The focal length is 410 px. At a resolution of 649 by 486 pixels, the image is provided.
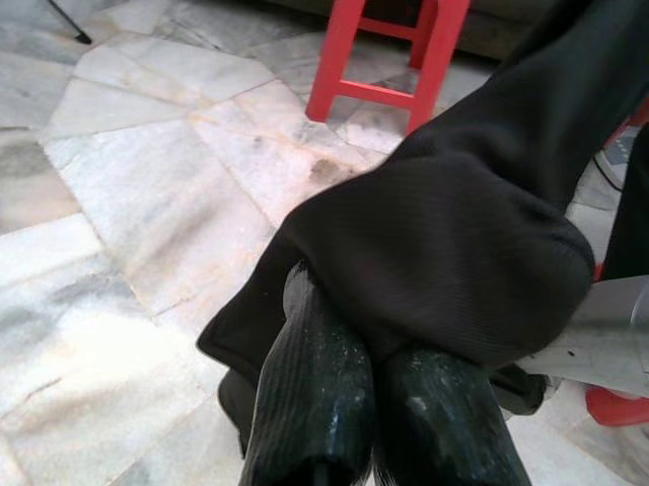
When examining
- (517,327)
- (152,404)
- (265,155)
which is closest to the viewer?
(517,327)

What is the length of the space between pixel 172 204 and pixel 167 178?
71 mm

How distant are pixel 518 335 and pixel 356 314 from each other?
0.089 feet

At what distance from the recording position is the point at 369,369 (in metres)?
0.058

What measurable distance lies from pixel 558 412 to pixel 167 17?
1.395m

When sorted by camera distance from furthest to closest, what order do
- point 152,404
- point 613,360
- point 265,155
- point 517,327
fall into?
point 265,155
point 152,404
point 613,360
point 517,327

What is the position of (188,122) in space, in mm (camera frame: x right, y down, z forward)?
(-343, -302, 1009)

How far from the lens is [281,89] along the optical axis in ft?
3.716

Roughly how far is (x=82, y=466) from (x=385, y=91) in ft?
3.267

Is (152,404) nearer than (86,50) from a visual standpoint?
Yes

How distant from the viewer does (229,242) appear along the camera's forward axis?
870 millimetres

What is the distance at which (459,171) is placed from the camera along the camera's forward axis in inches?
2.80

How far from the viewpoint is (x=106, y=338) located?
0.724 m

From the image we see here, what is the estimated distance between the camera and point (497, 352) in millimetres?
65

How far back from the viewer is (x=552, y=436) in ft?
2.437

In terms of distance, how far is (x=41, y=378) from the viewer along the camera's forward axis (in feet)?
2.211

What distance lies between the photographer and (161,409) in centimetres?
68.5

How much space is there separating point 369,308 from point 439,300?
0.011 metres

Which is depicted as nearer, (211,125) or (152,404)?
(152,404)

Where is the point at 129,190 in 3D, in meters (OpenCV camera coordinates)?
(-0.428, -0.115, 0.884)

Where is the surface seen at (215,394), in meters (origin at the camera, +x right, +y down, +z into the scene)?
(-0.194, 0.264, 0.714)

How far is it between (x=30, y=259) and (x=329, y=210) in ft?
2.940

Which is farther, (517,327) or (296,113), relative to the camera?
(296,113)
